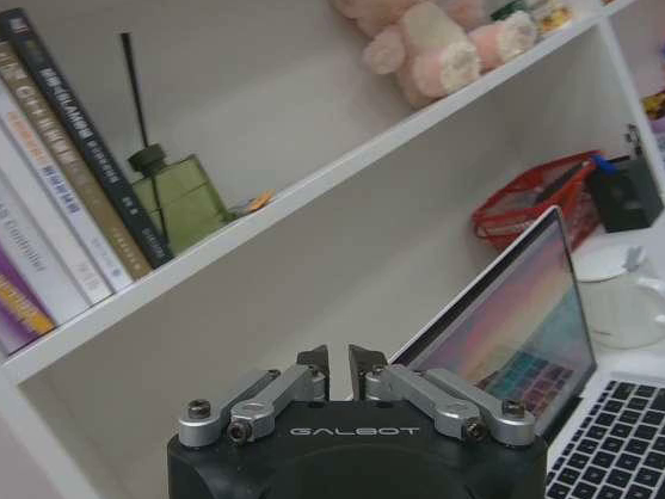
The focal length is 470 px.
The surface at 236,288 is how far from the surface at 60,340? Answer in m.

0.327 meters

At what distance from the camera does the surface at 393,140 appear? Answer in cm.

54.2 centimeters

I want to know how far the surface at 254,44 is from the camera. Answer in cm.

72.6 centimeters

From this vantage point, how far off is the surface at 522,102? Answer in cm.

97.0 centimeters

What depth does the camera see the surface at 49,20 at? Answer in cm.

56.6 centimeters

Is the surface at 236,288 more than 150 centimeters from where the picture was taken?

No

